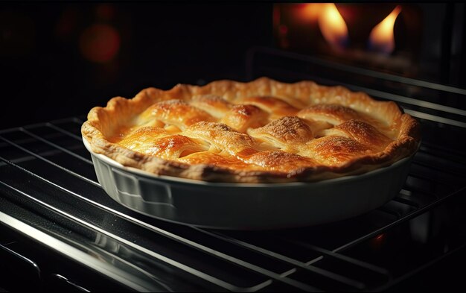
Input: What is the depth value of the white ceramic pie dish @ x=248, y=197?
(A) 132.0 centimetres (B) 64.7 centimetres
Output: B
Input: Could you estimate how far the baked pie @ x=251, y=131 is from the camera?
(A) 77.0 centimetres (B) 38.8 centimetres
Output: A
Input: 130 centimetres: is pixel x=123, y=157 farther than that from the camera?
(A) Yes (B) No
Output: B
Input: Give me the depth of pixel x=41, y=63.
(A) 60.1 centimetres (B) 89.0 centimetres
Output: B
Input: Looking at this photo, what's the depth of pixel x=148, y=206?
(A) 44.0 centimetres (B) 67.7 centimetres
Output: B
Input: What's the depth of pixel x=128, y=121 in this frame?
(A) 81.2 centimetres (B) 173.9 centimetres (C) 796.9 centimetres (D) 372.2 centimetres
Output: A
